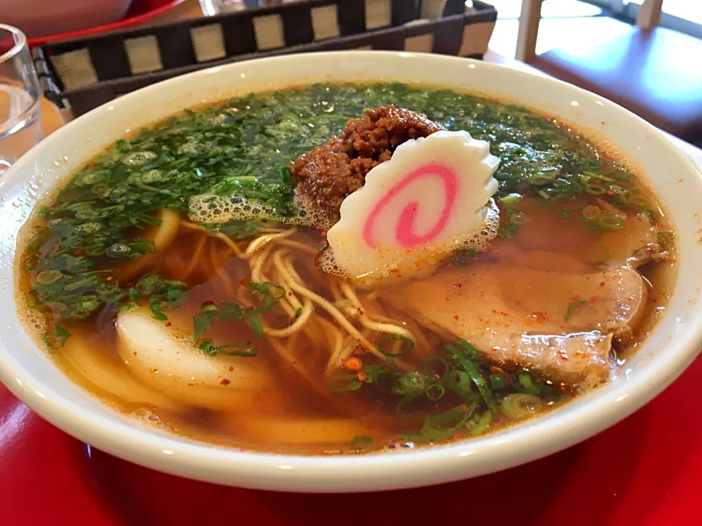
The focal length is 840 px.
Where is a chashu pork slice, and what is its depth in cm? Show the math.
Location: (531, 315)
Opposite edges: (384, 297), (636, 324)
Span in pixels = √((636 − 384)² + (324 − 297)²) = 253 px
True span ≈ 7.3 cm
Depth = focal length × true span / span in pixels = 840 × 7.3 / 253 = 24.2 cm
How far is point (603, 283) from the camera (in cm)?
24.6
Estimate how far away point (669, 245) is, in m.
0.25
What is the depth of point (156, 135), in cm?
32.5
